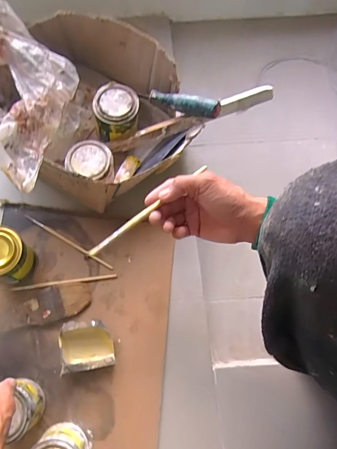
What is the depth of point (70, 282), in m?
0.53
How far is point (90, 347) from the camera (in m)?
0.48
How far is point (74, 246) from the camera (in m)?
0.54
